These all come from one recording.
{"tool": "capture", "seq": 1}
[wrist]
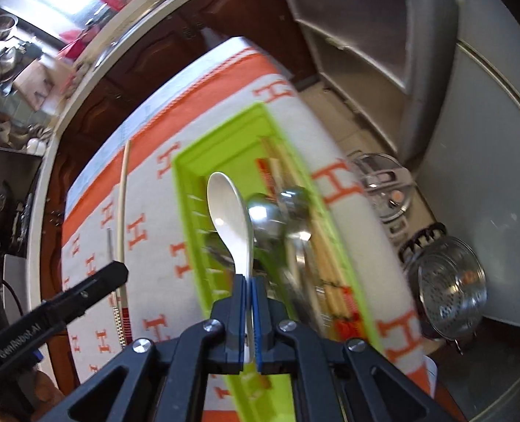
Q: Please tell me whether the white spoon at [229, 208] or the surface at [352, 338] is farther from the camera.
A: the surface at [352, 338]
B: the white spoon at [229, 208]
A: B
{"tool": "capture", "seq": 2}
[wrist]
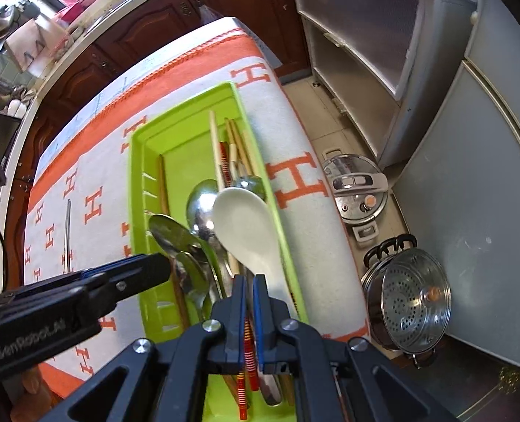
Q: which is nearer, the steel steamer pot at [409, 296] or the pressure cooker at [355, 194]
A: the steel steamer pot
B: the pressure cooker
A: A
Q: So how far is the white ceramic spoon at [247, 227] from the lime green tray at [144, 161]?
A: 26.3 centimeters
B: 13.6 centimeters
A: B
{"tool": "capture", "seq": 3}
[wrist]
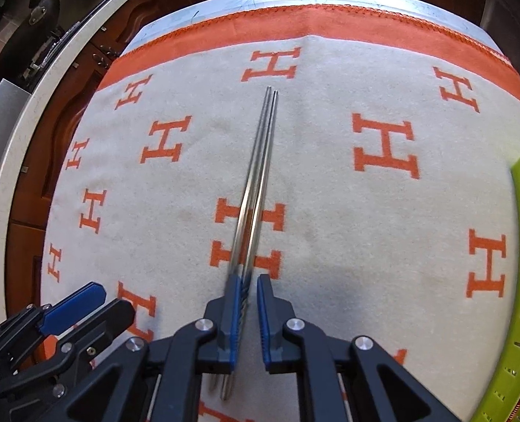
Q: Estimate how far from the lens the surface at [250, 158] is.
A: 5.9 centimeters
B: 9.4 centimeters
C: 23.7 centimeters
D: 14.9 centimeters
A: D
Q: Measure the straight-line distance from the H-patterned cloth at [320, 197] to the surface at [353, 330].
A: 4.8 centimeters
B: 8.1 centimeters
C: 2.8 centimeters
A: B
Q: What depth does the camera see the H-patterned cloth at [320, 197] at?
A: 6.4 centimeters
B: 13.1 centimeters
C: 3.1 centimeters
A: B
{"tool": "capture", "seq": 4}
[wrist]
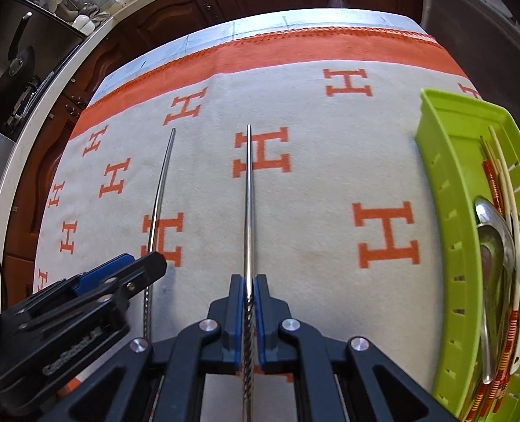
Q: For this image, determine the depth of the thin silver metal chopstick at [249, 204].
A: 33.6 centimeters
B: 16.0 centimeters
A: B
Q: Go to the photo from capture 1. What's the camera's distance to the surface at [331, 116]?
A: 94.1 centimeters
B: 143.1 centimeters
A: A
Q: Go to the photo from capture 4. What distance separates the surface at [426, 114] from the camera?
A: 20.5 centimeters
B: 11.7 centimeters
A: B
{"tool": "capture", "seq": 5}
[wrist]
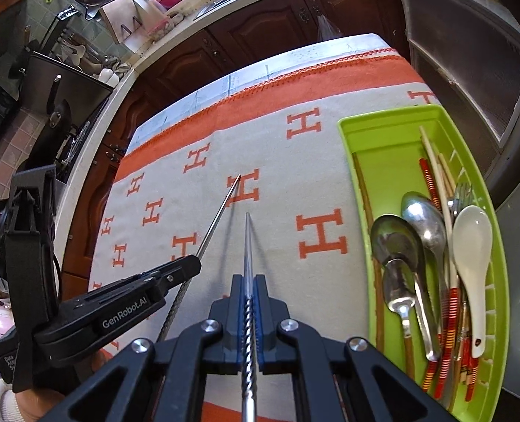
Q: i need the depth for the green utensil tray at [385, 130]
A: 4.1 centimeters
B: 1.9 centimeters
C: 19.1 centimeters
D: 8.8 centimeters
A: C
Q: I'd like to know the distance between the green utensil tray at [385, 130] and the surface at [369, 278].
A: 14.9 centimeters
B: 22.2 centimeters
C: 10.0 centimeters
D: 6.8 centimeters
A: A
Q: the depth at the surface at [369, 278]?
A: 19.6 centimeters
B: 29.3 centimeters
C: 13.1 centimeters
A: C
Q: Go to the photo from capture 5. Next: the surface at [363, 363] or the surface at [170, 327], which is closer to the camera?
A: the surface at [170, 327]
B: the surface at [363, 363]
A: B
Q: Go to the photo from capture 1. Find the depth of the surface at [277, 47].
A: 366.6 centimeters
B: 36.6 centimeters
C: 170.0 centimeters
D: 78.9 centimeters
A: D
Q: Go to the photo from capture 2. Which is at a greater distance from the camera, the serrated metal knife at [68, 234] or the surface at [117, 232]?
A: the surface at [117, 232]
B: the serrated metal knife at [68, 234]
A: B
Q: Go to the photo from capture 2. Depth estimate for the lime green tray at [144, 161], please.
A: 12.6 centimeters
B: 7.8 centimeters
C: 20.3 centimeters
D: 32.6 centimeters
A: C
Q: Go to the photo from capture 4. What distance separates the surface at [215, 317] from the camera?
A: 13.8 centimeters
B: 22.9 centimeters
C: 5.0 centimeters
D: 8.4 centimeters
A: D
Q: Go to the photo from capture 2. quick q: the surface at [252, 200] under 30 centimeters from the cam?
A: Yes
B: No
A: A
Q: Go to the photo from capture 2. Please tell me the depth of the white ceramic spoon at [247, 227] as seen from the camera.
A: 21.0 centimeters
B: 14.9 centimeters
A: B
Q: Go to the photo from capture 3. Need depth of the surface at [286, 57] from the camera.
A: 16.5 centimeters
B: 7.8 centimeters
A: A
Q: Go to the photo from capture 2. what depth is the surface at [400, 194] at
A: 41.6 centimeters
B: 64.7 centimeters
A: B
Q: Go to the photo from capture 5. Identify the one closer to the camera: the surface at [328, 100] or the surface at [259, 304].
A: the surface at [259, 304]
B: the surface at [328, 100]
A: A
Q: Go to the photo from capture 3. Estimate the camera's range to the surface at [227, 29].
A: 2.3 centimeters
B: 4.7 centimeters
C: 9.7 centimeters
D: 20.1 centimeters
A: D
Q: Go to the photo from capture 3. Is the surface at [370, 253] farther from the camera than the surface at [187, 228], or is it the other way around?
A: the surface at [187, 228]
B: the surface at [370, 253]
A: A
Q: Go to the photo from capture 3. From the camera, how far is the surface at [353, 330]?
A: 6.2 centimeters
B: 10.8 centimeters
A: B
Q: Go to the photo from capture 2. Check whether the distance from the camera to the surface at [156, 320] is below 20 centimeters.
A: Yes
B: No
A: A
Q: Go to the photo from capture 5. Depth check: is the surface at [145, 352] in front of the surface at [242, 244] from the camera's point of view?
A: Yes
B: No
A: A
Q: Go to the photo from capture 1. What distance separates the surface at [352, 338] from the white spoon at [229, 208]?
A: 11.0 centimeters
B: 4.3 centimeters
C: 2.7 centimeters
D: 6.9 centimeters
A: A
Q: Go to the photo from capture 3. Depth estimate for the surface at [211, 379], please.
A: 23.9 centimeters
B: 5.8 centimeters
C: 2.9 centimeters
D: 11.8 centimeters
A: D
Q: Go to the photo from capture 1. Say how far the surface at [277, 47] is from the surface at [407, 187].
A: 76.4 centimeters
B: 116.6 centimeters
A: A
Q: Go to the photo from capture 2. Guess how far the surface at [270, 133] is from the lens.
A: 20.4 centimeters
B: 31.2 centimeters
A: A
